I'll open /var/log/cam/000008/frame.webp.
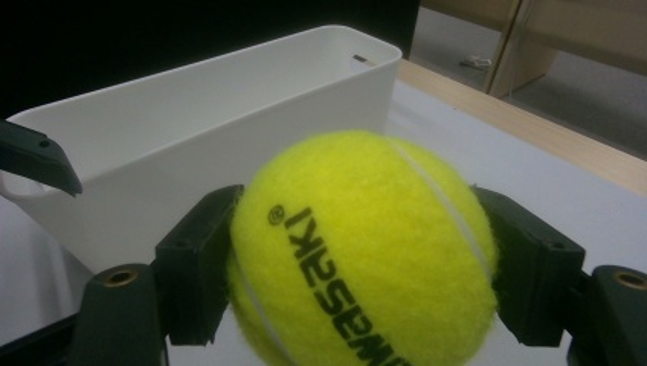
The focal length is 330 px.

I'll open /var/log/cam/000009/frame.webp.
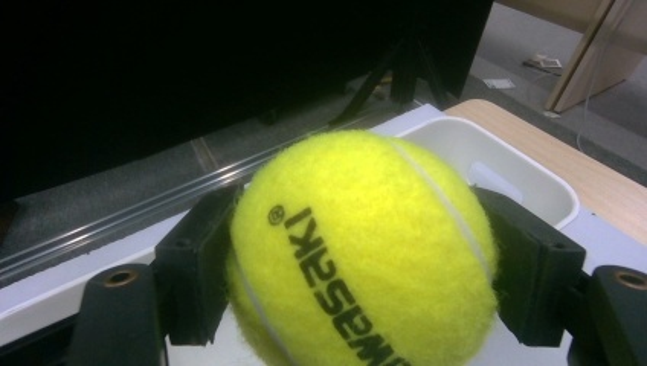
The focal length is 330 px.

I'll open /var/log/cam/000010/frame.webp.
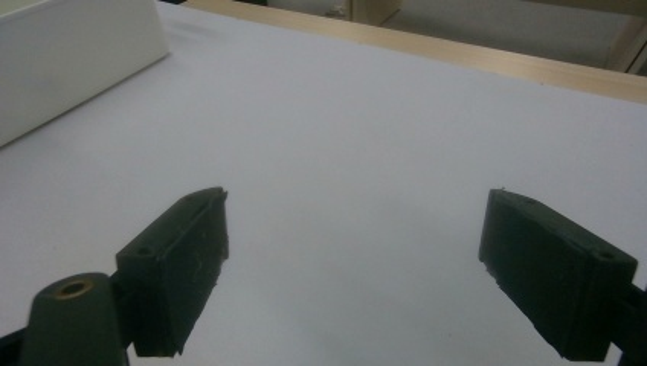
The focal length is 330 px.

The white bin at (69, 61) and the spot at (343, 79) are 27.4 centimeters apart.
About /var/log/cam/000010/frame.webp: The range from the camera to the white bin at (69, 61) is 32.5 centimeters.
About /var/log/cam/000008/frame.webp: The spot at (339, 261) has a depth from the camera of 5.9 centimeters.
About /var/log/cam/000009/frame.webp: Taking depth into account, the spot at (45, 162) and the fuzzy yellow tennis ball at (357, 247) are 134.5 centimeters apart.
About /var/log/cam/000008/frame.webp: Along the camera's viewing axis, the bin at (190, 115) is 27.6 centimeters out.
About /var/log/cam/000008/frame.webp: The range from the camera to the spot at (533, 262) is 6.8 centimeters.
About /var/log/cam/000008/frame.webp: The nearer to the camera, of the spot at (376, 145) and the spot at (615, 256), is the spot at (376, 145).
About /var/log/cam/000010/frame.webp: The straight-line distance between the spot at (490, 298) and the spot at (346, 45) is 32.5 centimeters.
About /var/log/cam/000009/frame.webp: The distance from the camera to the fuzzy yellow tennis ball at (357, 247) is 6.4 centimeters.
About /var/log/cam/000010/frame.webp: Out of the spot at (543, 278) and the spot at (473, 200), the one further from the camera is the spot at (473, 200).
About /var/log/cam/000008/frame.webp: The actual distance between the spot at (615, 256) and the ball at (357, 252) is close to 28.2 centimeters.
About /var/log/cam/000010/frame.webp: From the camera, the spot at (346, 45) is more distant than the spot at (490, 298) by 21.3 centimeters.
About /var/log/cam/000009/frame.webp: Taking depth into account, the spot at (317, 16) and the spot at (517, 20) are 167.7 centimeters apart.
